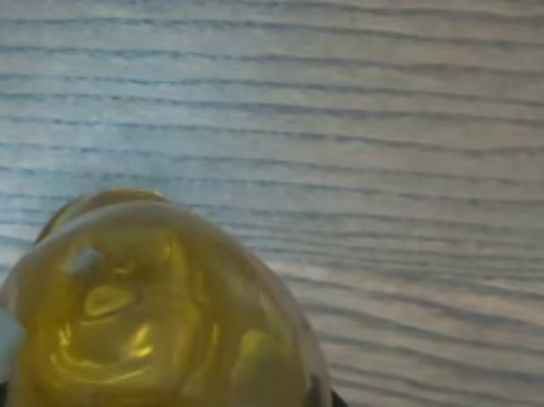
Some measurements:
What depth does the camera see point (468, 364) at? 26.8 centimeters
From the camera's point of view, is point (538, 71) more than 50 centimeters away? No
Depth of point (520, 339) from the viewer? 27.5 centimeters
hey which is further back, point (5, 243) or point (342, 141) Point (342, 141)
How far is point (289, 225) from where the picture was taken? 25.3 centimeters
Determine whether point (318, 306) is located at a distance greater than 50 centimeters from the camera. No
